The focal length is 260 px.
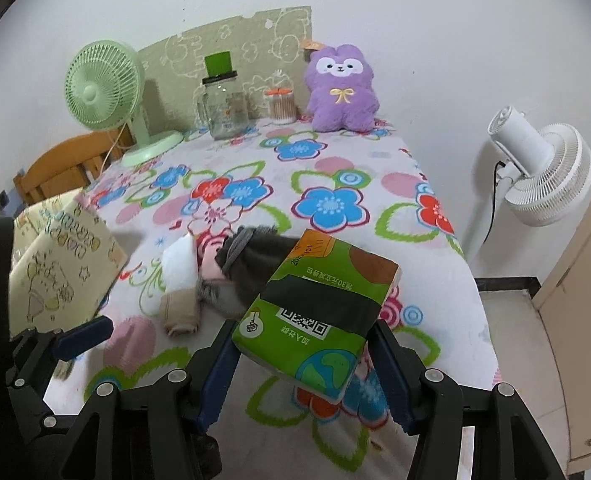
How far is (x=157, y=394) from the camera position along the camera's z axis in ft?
0.198

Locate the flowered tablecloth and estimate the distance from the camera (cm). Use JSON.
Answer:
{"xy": [332, 206], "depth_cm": 26.8}

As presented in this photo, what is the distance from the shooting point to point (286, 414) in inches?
4.84

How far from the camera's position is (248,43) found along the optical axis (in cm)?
46.6

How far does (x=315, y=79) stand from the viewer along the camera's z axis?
435mm

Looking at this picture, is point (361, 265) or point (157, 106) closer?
point (361, 265)

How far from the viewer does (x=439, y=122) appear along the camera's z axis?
1.740ft

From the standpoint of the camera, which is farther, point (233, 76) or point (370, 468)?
point (233, 76)

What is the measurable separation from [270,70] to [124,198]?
42.2cm

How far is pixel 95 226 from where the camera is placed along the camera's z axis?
194 mm

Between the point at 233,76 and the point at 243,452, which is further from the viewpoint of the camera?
the point at 233,76

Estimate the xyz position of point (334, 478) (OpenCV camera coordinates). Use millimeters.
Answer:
(19, 124, 90)

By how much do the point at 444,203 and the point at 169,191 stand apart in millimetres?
712

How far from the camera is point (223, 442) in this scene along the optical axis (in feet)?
0.364

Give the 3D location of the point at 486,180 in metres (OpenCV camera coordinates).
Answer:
(0.560, -0.189, 0.599)

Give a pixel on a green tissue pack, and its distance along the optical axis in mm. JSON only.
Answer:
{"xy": [319, 307], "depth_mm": 106}

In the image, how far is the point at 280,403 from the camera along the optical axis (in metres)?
0.129

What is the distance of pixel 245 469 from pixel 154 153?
598 mm

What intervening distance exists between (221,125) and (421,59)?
1.550 ft
